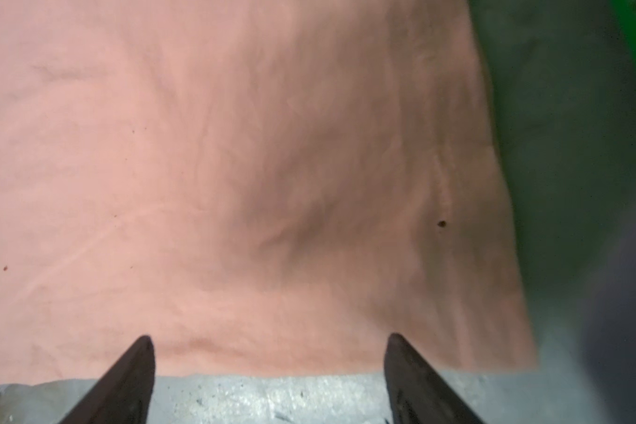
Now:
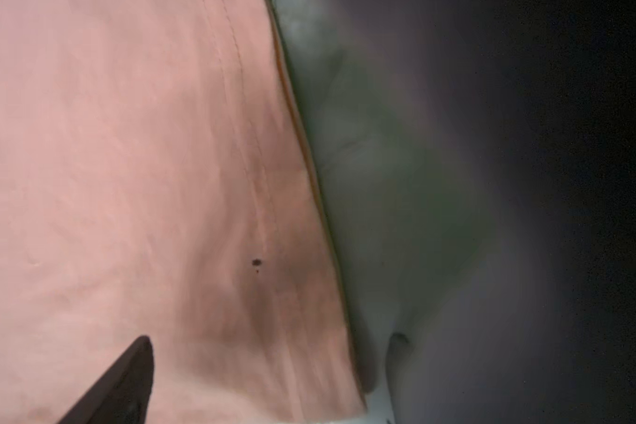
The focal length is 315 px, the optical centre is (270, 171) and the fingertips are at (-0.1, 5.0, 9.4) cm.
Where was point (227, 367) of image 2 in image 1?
[398, 315]
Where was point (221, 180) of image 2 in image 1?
[403, 148]
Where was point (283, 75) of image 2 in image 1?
[481, 59]
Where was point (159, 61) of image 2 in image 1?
[348, 37]
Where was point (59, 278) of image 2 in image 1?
[228, 224]
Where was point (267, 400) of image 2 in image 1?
[437, 347]
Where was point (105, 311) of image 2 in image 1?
[274, 256]
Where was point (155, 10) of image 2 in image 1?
out of view
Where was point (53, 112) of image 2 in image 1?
[234, 76]
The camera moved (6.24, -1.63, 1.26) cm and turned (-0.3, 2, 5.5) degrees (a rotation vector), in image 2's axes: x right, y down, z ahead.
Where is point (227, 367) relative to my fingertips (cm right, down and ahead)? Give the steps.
Same point in image 1: (398, 315)
Lens distortion: small
Corrected for the turn = (398, 315) rotated by (0.3, -2, -5.5) degrees = (398, 299)
Parallax in x = 398 - 227 = 171 px
Pixels from centre = 398 - 270 = 128 px
Depth = (focal length * move right - pixels from centre * move ahead) / parallax = (315 * 6.24 - 128 * 1.26) / 171 = (1965.6 - 161.28) / 171 = 1804.32 / 171 = 10.6 cm
Right of the camera: about -1.4 cm
Down from the camera: about 6.2 cm
Offset = (right, down, depth) - fingertips = (-1.4, 6.2, 10.6) - (-0.1, 5.0, 9.4) = (-1.3, 1.2, 1.2) cm
If I closed now, would that point be between the fingertips? maybe
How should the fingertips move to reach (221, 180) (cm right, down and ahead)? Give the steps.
Same point in image 1: (403, 148)
Lens distortion: small
Corrected for the turn = (403, 148) rotated by (0.3, -2, -5.5) degrees = (387, 135)
Parallax in x = 387 - 221 = 166 px
Pixels from centre = 387 - 270 = 117 px
Depth = (focal length * move right - pixels from centre * move ahead) / parallax = (315 * 6.24 - 117 * 1.26) / 166 = (1965.6 - 147.42) / 166 = 1818.18 / 166 = 11.0 cm
Right of the camera = (x - centre x) * depth / focal length = (221 - 270) * 11.0 / 315 = -1.7 cm
Down from the camera = (y - centre y) * depth / focal length = (180 - 171) * 11.0 / 315 = 0.3 cm
Offset = (right, down, depth) - fingertips = (-1.7, 0.3, 11.0) - (-0.1, 5.0, 9.4) = (-1.6, -4.7, 1.6) cm
If I closed now, would that point be between the fingertips? no
